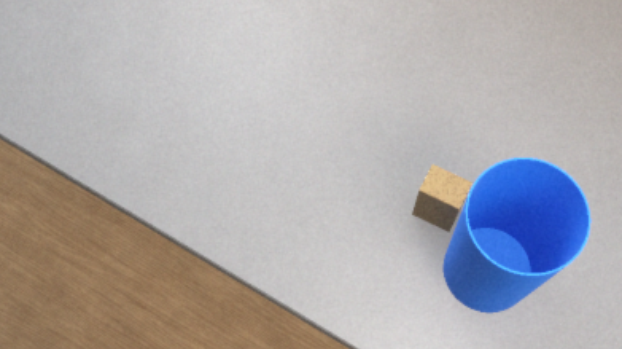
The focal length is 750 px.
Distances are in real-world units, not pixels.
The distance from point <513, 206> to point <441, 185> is 78 mm.
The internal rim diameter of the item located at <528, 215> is 107 mm.
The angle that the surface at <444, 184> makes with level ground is 0°.
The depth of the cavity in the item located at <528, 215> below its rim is 188 mm.
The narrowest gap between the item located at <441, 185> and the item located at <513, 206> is 8 mm.
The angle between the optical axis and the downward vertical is 22°.
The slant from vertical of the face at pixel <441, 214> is 0°.
